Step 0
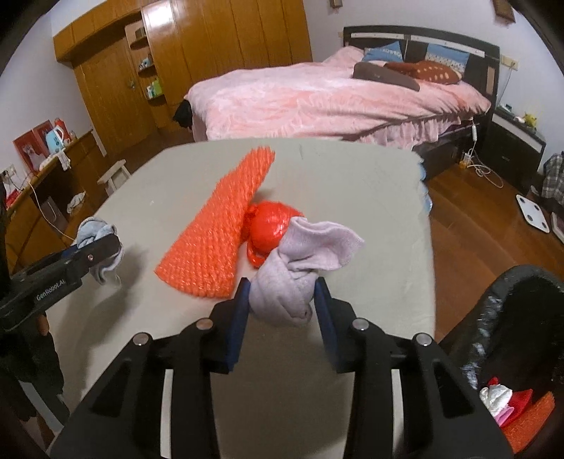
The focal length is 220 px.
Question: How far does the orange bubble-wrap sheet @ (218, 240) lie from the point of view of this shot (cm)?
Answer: 17.3

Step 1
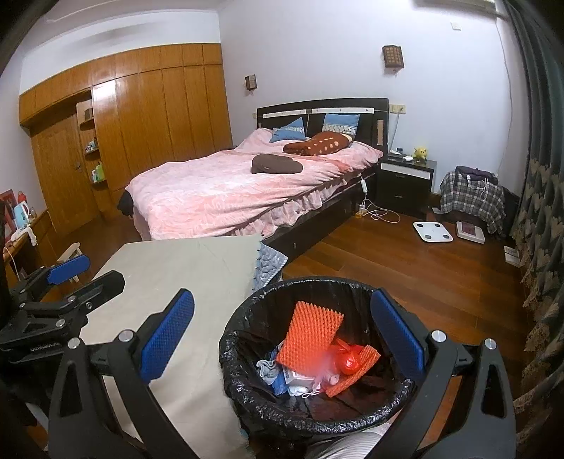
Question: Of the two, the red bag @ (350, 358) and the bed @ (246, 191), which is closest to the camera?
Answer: red bag

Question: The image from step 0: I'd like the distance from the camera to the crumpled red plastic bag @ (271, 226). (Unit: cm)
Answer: 16.8

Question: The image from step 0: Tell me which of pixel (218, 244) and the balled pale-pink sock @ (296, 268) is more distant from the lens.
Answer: pixel (218, 244)

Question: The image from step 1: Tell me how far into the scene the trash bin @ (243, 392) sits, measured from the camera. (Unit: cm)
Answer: 22.5

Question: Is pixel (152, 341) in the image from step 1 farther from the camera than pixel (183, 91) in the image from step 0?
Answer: no

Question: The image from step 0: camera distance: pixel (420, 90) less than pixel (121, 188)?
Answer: no

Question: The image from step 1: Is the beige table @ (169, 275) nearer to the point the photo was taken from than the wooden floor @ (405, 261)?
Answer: yes

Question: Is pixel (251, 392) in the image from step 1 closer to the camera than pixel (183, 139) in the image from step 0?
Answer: yes

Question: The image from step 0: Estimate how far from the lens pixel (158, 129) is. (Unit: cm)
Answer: 253.4

